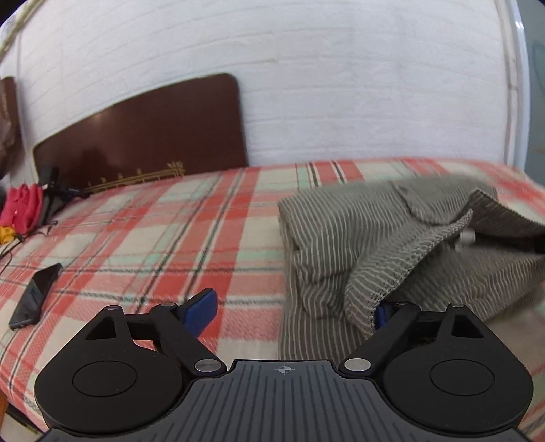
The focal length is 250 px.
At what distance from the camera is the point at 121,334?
69 mm

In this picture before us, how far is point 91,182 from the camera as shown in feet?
2.103

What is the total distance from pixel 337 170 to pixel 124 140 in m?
0.572

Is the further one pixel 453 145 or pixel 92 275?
pixel 453 145

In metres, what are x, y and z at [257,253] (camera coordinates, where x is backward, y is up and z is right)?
(-0.290, -0.027, -0.029)

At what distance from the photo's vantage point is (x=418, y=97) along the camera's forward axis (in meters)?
0.519

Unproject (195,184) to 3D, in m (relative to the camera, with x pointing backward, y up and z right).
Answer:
(-0.534, 0.102, -0.192)

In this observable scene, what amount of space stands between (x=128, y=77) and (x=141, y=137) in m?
0.186

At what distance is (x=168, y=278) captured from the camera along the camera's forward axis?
0.854ft

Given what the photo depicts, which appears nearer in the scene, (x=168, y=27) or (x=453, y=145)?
(x=168, y=27)

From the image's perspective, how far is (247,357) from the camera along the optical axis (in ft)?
0.560

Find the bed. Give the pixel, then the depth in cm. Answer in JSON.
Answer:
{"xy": [170, 238], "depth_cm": 34.2}

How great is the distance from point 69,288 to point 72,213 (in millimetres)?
406

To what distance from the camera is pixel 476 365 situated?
1.95 inches

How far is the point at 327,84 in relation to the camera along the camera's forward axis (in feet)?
1.732

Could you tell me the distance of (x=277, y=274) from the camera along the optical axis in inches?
10.01

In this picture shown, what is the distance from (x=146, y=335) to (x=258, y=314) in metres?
0.133

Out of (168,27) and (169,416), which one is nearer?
(169,416)
